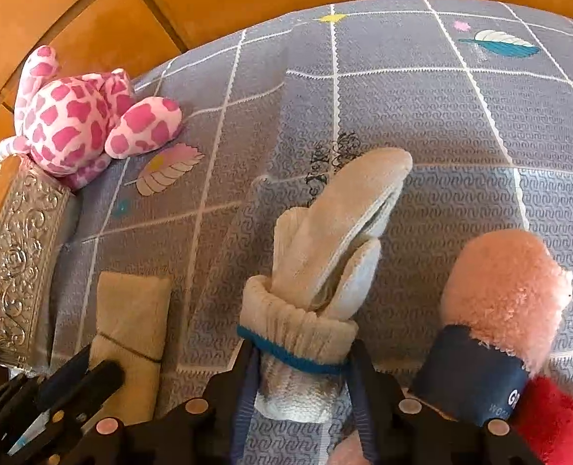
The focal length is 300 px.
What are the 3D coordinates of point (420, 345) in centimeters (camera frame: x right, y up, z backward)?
(5.9, -4.9, -11.8)

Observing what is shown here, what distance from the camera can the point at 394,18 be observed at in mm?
235

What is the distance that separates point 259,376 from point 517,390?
0.09 meters

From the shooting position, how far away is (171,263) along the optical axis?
185mm

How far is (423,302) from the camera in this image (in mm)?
126

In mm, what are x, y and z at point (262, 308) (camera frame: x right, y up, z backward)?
(-9, -27, -104)

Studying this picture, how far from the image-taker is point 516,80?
0.16m

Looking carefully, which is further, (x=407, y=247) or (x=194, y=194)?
(x=194, y=194)

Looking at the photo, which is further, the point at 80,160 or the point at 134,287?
the point at 80,160

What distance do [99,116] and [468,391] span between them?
0.31m

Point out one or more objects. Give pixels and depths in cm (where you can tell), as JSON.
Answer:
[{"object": "pink spotted plush", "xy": [78, 122], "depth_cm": 19.6}, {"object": "navy label", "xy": [482, 383], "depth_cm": 6.8}, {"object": "silver embossed box", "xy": [9, 260]}]

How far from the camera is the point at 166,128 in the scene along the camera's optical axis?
234 millimetres

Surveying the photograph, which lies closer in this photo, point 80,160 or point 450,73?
point 450,73

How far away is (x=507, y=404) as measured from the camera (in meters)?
0.06

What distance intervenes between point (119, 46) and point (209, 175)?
13.34 inches

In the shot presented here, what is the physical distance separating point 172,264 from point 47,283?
135 mm

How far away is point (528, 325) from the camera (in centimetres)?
6.8

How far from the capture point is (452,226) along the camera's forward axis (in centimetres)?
13.8
